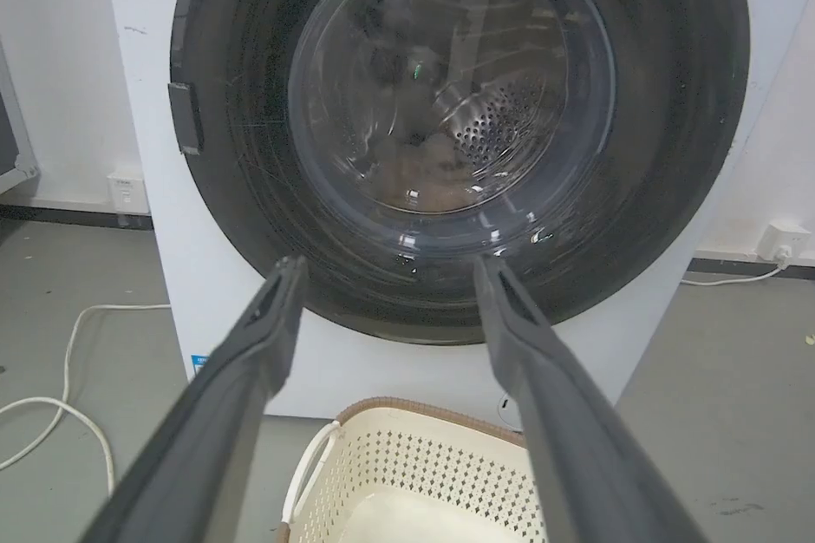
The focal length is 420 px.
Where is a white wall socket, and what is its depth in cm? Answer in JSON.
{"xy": [785, 237], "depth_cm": 103.9}
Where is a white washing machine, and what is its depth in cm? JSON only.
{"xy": [423, 102], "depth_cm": 43.8}
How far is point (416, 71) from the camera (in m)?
0.419
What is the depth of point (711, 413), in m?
0.726
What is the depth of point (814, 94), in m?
0.898
